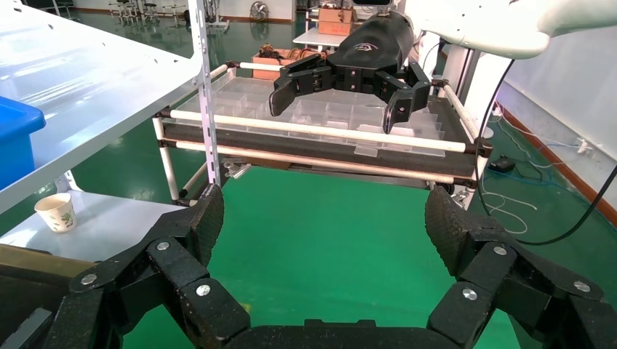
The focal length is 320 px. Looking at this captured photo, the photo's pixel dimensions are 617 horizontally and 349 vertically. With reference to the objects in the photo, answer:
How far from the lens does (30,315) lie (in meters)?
0.555

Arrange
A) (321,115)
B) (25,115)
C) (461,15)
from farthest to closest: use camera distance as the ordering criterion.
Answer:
(321,115) → (461,15) → (25,115)

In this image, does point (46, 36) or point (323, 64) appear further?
point (46, 36)

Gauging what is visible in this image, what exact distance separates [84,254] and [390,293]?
2.269 feet

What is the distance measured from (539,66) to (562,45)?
0.868 ft

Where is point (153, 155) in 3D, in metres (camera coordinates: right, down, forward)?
(-1.205, -0.174, 2.436)

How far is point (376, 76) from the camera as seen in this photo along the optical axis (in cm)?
31.5

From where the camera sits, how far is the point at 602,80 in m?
2.187

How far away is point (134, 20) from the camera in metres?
5.267

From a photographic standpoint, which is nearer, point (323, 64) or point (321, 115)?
point (323, 64)

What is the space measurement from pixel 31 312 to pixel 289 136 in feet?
2.532

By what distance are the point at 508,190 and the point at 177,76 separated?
7.676 ft

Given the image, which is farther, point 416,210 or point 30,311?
point 416,210

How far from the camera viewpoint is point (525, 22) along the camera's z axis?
0.497 m

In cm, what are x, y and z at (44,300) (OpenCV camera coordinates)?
(-48.8, 22.6, 57.9)

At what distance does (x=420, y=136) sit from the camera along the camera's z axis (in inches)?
39.61

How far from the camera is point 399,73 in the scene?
0.327 metres

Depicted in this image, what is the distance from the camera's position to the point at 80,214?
852 mm

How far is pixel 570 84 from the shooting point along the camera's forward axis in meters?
2.482

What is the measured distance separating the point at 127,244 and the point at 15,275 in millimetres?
202

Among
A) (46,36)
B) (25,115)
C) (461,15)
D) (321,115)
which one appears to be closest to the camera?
(25,115)

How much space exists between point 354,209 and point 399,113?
0.488m

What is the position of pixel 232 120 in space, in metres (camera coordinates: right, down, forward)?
(-0.254, -0.192, 1.047)
